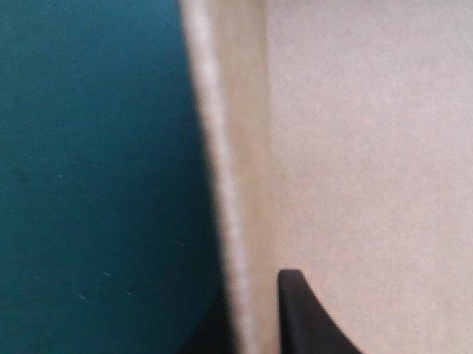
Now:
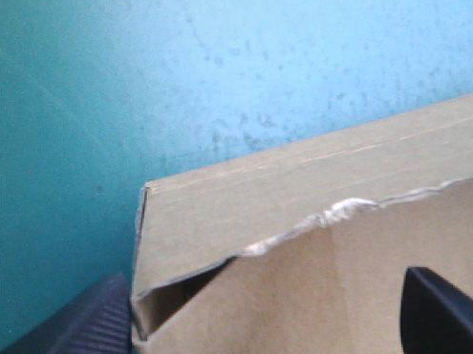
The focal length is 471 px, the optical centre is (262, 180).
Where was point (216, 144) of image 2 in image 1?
out of view
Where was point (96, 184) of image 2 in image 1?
out of view
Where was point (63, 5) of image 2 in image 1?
out of view
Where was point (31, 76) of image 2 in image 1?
out of view
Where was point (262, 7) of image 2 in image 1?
out of view
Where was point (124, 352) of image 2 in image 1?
on the gripper
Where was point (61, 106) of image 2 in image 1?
out of view
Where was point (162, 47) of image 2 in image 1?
out of view
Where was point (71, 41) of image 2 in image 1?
out of view
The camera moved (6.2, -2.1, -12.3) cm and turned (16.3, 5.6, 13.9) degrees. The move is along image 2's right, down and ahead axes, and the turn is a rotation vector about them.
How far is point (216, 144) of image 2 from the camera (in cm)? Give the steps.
Same point in image 1: out of view, so can't triangulate
Estimated depth ≈ 28.0 cm
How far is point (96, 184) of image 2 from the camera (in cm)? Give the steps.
Same point in image 1: out of view, so can't triangulate
Estimated depth ≈ 26.9 cm
